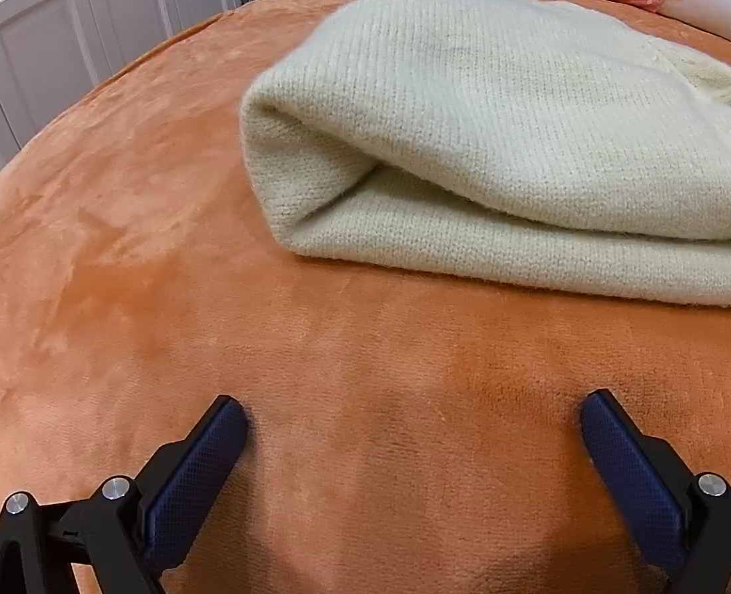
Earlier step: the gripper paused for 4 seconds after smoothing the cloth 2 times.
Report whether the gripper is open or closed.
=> The gripper is open.
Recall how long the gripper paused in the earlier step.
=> The gripper paused for 4 seconds.
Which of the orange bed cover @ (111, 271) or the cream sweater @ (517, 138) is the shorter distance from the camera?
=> cream sweater
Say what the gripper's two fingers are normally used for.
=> Grasping and holding objects.
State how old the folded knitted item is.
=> I can't tell the age of the knitted item from the photo.
